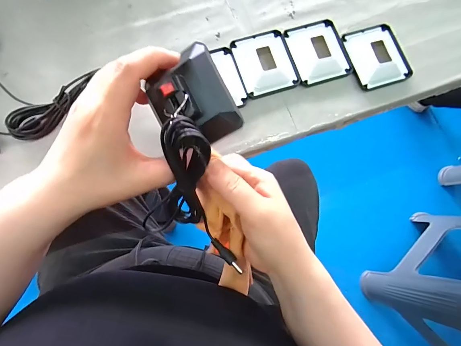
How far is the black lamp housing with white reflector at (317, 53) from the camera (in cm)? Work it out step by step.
Edges: (307, 24), (329, 80)
Physical size ≈ 7.4 cm
Apparent size = √((329 − 307)² + (80 − 24)²) = 60 px
Focal length ≈ 270 px
Depth = focal length × physical size ÷ apparent size = 270 × 7.4 ÷ 60 = 33.3 cm
